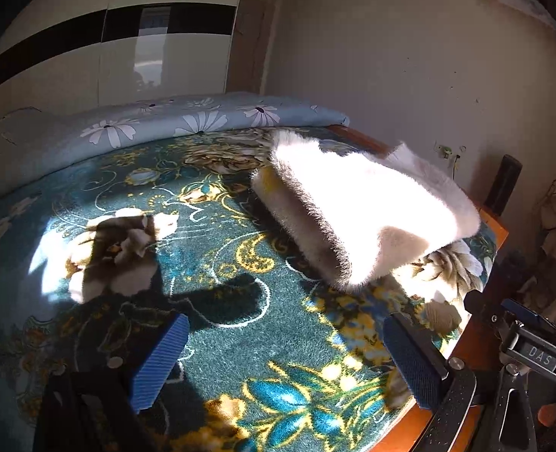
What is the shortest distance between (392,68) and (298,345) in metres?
2.19

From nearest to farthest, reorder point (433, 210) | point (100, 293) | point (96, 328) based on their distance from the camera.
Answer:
point (96, 328) → point (100, 293) → point (433, 210)

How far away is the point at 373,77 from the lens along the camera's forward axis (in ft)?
5.51

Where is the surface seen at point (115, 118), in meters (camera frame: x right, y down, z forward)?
(-0.546, -0.372, 0.583)

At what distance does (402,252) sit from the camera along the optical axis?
19.3 centimetres

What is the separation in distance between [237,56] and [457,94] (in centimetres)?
301.7

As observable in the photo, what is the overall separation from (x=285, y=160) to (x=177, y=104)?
0.77 metres

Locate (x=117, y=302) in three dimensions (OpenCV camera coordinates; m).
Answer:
(-0.143, 0.065, 0.162)

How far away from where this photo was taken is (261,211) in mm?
301

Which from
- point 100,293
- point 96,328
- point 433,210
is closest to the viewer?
point 96,328

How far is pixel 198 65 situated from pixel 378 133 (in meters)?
1.62

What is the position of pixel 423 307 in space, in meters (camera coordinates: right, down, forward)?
(0.162, 0.088, 0.210)

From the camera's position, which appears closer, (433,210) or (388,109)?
(433,210)

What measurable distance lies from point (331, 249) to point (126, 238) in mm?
226

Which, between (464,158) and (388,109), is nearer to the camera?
(464,158)

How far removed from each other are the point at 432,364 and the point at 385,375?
11.7 centimetres

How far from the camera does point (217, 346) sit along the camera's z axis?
154 mm

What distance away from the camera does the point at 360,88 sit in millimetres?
1836

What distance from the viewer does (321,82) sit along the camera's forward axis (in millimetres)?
2218

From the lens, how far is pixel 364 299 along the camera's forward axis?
0.690ft

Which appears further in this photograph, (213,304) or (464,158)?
(464,158)

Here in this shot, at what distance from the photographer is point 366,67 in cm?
169.3

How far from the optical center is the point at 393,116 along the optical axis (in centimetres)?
164.6
